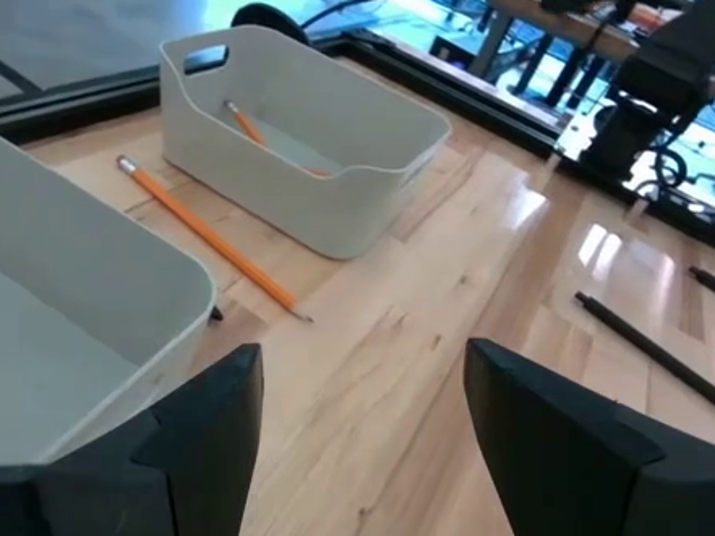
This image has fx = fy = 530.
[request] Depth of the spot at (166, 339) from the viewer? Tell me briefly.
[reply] The camera is separated from the spot at (166, 339) by 23.2 centimeters.
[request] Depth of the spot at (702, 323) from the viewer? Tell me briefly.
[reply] The camera is separated from the spot at (702, 323) by 47.9 centimeters.
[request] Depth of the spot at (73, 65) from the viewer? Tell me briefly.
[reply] The camera is separated from the spot at (73, 65) by 214.0 centimeters.
